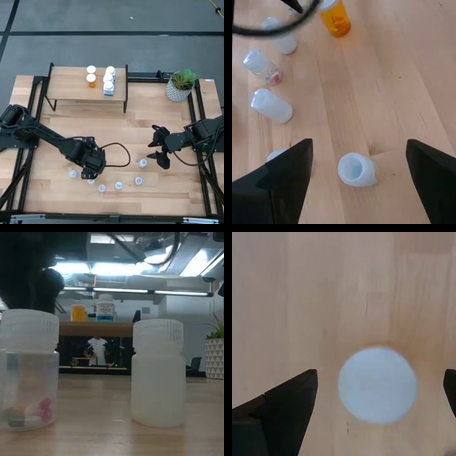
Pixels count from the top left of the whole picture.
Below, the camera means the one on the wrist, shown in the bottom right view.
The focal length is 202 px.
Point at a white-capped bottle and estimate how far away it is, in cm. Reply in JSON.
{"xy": [378, 384], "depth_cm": 11.6}
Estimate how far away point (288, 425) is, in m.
0.080
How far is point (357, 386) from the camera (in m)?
0.118
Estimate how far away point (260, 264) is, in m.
0.189
